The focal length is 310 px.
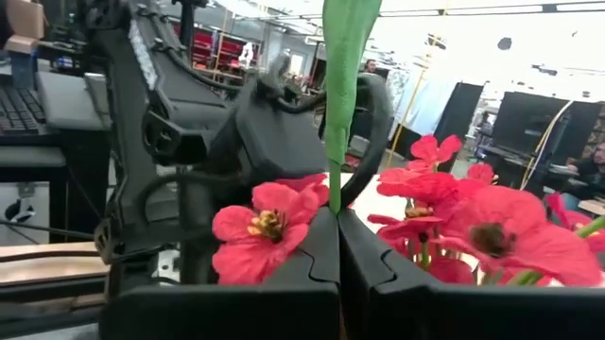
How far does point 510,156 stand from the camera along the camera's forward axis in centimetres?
248.6

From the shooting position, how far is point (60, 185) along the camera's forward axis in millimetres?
615

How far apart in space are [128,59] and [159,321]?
0.339m

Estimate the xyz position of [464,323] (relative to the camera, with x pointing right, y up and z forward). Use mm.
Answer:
(18, -18, 35)

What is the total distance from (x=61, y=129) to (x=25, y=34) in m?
1.475

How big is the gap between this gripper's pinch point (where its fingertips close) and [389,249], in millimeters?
36

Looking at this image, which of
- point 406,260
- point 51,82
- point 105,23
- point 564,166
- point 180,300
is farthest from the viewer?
point 564,166

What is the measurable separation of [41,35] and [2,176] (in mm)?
1519

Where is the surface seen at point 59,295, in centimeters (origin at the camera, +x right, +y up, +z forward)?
(-30.2, -15.1, 37.3)

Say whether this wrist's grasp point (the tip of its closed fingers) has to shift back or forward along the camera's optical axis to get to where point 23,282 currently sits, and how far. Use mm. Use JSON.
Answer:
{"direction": "forward", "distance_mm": 270}

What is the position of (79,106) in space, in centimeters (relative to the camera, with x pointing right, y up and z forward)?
(-51.0, 14.9, 68.8)

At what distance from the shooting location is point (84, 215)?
652 millimetres

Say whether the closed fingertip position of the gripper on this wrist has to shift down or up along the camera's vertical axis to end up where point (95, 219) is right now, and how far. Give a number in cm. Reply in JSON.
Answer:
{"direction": "down", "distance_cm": 8.5}

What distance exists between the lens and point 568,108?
2.162m

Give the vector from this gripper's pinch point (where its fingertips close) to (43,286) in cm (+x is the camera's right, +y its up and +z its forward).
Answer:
(-33.6, -12.4, 26.9)

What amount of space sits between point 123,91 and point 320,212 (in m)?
0.305

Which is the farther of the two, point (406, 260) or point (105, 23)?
point (105, 23)

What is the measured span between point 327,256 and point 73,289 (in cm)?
45.6

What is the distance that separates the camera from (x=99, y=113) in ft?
2.191

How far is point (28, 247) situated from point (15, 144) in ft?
0.902

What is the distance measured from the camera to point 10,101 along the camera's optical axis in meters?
0.739

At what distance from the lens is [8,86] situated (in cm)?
83.4

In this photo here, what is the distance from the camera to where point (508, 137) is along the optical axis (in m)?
2.555

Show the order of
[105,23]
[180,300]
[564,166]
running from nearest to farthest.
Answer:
[180,300] → [105,23] → [564,166]

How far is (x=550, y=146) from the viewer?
222.7 centimetres

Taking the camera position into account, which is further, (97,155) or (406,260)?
(97,155)
